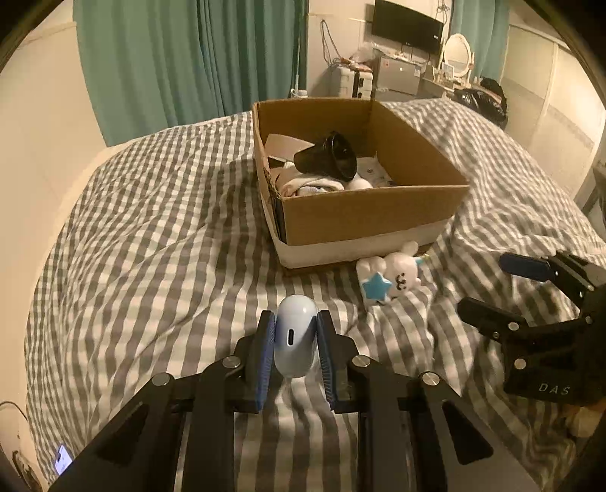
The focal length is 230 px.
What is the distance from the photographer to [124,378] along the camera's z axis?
0.334 feet

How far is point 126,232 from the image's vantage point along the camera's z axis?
0.218 metres

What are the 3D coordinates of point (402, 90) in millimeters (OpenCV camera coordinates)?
(902, -1416, 1413)

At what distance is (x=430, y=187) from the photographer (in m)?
0.155

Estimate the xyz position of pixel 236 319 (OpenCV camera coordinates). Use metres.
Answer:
(-0.042, 0.044, 0.164)

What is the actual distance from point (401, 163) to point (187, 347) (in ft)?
1.010

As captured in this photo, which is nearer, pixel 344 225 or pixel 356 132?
pixel 344 225

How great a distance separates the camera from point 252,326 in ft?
0.546

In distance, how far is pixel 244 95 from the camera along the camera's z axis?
1775 millimetres

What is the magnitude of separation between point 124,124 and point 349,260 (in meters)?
1.074

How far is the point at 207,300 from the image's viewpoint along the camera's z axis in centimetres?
16.9

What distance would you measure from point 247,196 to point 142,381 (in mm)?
243

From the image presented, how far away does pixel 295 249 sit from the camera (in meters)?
0.194

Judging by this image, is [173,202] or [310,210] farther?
[173,202]

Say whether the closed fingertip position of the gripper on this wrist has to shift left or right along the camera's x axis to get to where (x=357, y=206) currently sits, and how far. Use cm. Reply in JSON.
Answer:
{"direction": "right", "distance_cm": 4.6}

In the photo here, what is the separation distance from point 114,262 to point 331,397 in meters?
0.213

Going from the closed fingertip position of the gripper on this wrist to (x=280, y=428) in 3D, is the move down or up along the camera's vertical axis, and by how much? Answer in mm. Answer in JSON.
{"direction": "down", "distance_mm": 59}

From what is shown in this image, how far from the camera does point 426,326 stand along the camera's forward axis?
0.165 meters

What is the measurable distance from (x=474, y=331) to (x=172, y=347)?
8.91 inches

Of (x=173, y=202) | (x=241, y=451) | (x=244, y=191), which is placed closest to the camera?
(x=241, y=451)

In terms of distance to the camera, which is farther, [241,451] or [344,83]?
[344,83]

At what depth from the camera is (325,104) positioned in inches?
10.93

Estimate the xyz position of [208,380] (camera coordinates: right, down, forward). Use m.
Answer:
(-0.028, 0.039, 0.064)

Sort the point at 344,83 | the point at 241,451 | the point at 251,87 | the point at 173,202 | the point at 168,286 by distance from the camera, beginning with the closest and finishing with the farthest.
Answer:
the point at 241,451, the point at 168,286, the point at 173,202, the point at 344,83, the point at 251,87

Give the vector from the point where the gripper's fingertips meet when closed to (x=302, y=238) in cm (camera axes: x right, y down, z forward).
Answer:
(0.6, -5.2, 5.1)

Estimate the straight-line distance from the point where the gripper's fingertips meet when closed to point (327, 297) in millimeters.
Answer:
100

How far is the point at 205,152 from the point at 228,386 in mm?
375
